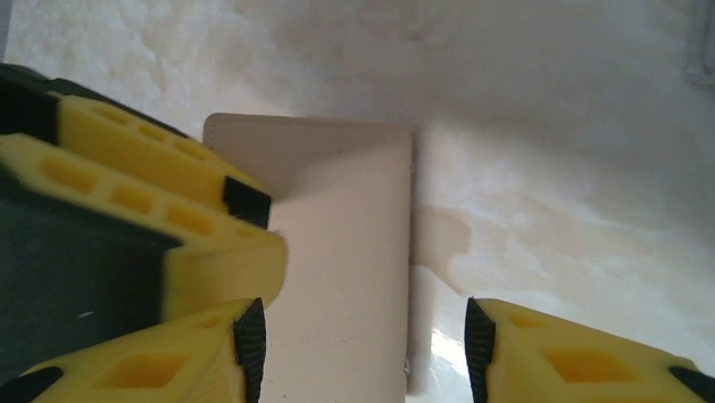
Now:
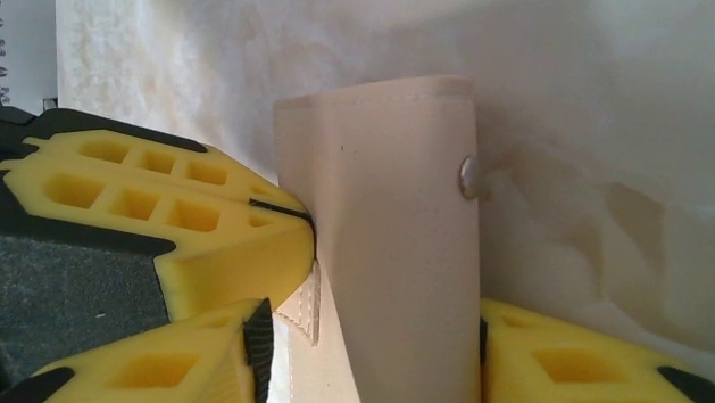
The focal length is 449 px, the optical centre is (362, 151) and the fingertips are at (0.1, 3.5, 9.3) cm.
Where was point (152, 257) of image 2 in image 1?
[162, 249]
